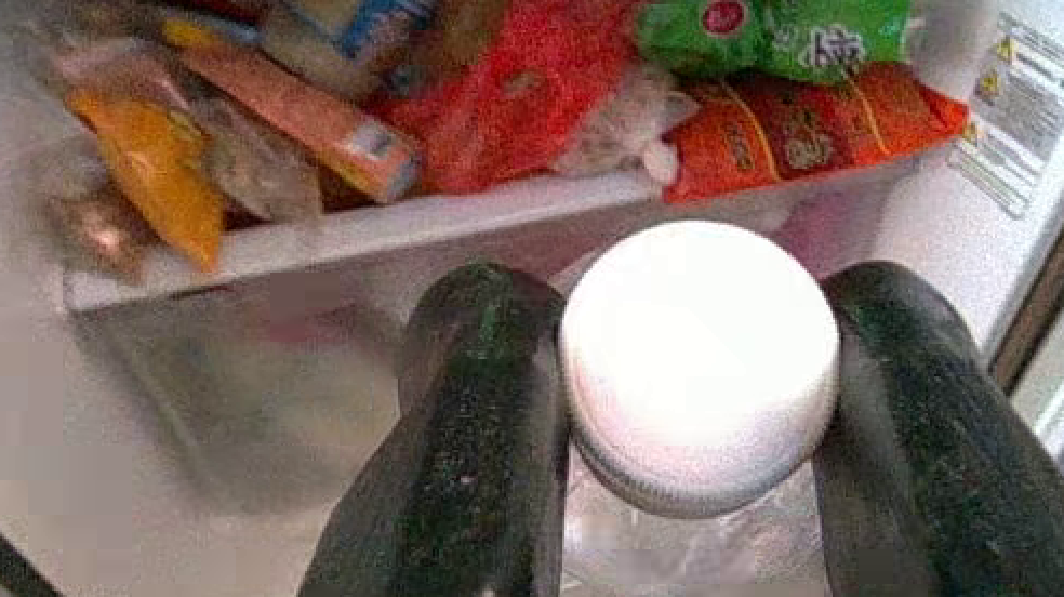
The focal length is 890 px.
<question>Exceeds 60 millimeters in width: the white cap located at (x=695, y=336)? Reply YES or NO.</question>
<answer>NO</answer>
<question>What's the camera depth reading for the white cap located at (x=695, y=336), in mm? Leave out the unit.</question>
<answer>85</answer>
